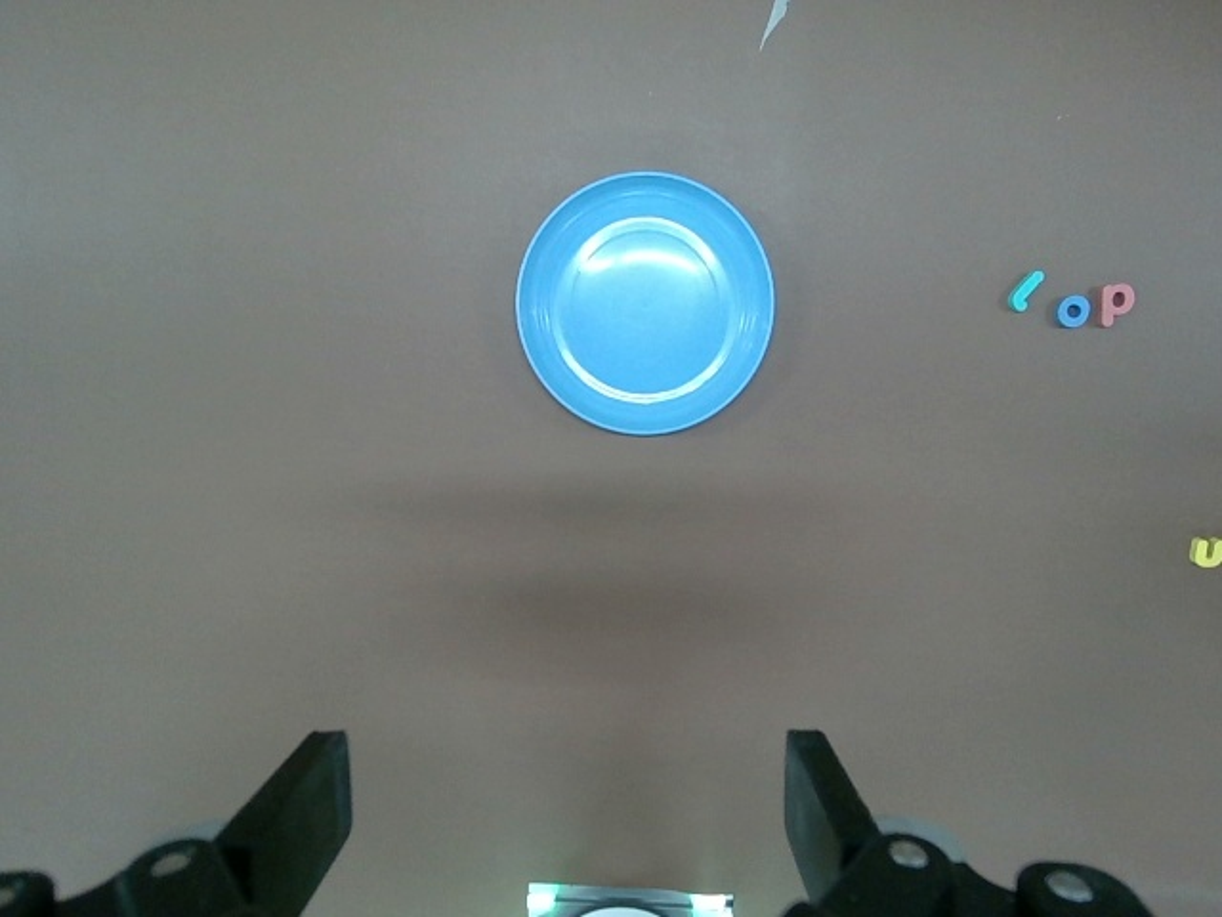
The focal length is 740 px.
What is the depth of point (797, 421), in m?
0.607
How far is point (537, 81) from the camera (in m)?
0.559
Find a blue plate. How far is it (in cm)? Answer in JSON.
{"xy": [646, 297], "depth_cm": 58.1}
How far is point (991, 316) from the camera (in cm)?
58.9
